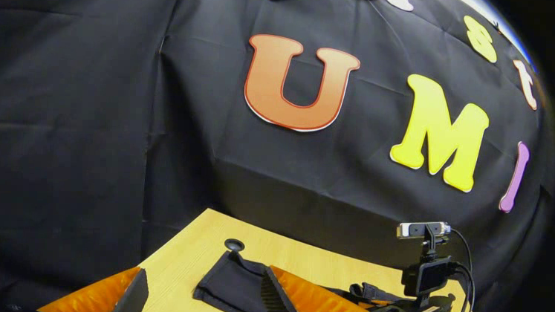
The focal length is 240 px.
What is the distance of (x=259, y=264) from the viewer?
1.596 feet

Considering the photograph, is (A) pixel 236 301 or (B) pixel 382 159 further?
(B) pixel 382 159

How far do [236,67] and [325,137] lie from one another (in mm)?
325

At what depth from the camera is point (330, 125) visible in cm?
60.6

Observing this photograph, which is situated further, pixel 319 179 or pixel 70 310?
pixel 319 179

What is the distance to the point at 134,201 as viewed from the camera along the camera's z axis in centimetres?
62.6

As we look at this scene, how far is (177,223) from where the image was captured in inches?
28.72

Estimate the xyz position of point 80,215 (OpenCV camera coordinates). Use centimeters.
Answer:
(-56.9, 19.4, 49.9)

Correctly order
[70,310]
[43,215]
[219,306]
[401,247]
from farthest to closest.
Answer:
[401,247]
[43,215]
[219,306]
[70,310]

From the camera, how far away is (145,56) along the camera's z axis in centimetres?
56.2

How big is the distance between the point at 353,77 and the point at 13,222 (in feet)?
3.502

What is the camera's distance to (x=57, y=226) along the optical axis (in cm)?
44.3

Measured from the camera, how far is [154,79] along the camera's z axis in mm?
599

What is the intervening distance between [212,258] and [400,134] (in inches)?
23.03

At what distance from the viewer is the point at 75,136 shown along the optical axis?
18.22 inches

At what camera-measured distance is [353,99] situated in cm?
59.2

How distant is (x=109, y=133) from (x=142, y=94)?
0.523 ft

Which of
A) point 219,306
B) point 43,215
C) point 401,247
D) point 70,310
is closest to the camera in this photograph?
point 70,310

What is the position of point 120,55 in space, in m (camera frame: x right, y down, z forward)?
(-0.408, -0.343, 0.507)

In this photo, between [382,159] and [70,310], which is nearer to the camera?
[70,310]

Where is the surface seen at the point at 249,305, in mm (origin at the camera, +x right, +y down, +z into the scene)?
(-32, 301, 346)

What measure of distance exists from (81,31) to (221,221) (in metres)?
0.761

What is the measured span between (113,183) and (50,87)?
1.243 ft
